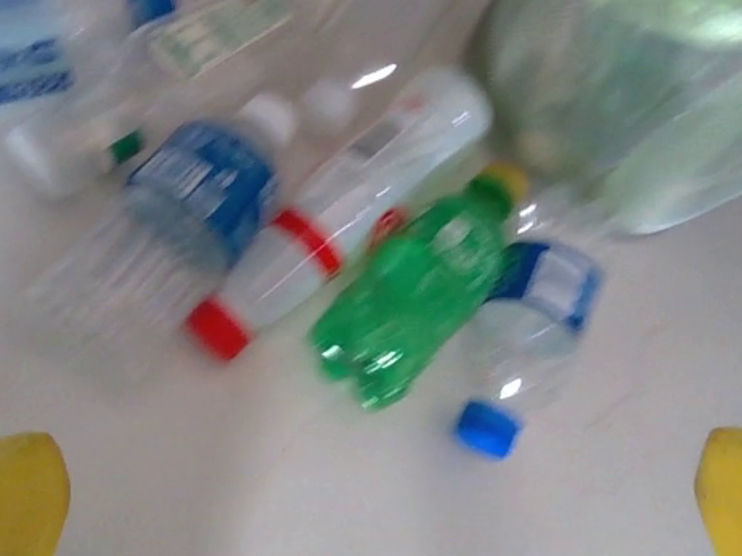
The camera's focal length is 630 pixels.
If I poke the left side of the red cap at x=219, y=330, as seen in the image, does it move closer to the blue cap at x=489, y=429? yes
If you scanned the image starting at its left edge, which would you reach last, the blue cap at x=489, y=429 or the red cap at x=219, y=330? the blue cap
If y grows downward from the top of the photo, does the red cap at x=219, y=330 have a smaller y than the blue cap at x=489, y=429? yes
